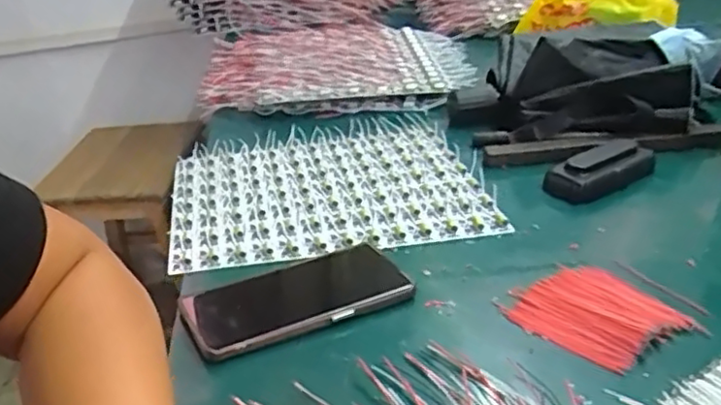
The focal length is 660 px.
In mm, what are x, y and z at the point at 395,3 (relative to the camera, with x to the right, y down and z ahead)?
(58, -352, 1234)

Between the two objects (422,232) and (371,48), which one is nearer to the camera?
(422,232)

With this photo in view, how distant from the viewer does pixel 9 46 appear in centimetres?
139.6

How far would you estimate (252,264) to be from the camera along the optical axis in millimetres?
538

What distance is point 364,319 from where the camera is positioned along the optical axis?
18.45 inches

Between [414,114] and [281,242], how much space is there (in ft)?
1.029

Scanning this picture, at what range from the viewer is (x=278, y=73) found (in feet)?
2.975

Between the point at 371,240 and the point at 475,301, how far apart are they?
0.367ft

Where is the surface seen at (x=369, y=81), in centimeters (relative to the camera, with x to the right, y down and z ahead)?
(0.8, -14.7, 84.3)

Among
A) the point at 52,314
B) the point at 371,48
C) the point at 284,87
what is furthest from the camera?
the point at 371,48

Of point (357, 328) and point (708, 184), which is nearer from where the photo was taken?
point (357, 328)

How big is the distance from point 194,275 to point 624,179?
0.396 meters

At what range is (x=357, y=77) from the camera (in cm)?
85.1

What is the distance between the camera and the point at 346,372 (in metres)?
0.415

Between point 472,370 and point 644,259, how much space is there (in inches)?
8.89

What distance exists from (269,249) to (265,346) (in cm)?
12.4

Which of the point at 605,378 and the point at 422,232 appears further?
the point at 422,232

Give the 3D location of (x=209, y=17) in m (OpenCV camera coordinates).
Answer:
(-0.279, -0.333, 1.217)

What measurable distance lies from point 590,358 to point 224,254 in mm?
291

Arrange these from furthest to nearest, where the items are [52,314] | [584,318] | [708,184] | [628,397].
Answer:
[708,184] → [584,318] → [628,397] → [52,314]

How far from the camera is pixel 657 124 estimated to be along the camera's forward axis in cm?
67.8

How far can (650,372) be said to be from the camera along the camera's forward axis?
416mm

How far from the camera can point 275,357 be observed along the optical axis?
1.409ft
